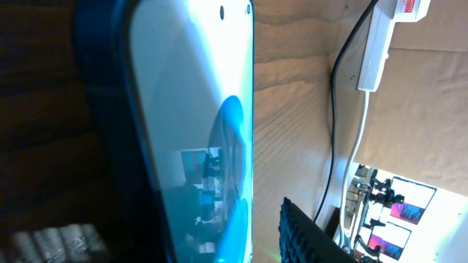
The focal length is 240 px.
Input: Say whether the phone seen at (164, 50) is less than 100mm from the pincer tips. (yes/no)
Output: yes
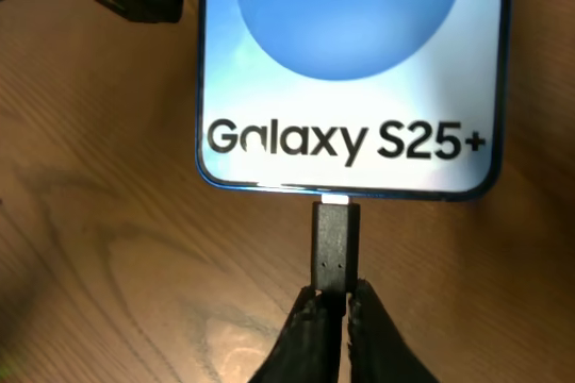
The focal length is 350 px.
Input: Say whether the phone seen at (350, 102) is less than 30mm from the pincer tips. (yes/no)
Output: no
